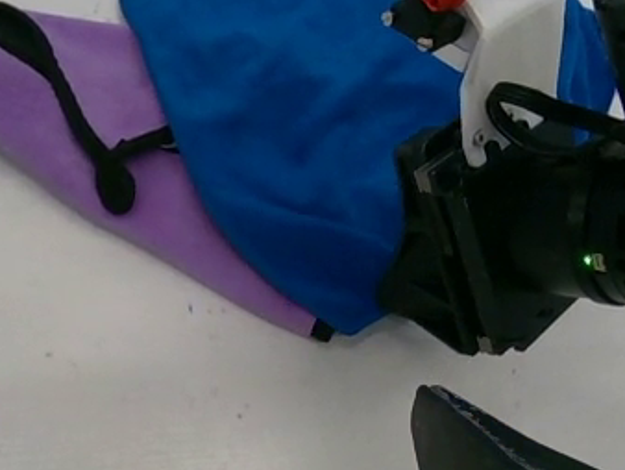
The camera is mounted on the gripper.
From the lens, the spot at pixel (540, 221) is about 27.3 cm away.
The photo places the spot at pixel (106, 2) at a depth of 46.6 cm.
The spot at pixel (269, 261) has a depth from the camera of 38.6 cm.
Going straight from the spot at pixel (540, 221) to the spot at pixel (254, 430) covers 17.8 cm.
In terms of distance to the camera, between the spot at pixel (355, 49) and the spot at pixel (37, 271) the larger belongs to the spot at pixel (355, 49).
